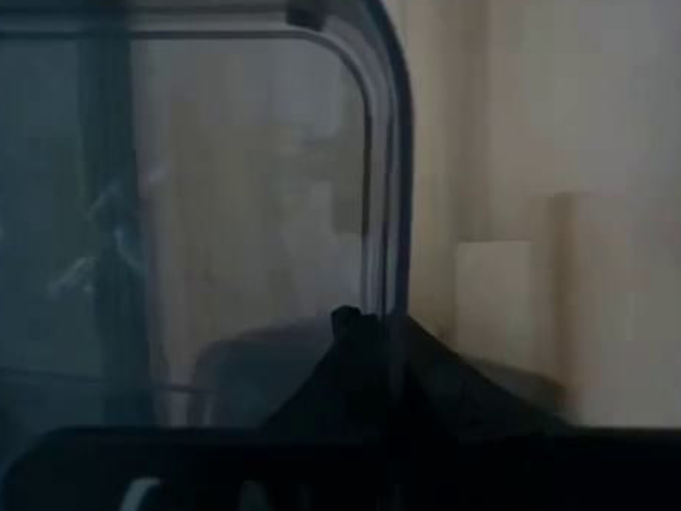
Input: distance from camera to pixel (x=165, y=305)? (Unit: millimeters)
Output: about 273 millimeters
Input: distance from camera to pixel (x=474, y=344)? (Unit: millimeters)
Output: about 283 millimeters
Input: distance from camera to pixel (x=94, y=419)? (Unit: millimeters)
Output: about 273 millimeters
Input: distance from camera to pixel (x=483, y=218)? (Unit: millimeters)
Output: about 277 millimeters
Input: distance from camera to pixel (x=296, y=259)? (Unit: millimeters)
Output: about 259 millimeters
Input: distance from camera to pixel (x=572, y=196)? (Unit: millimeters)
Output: about 258 millimeters
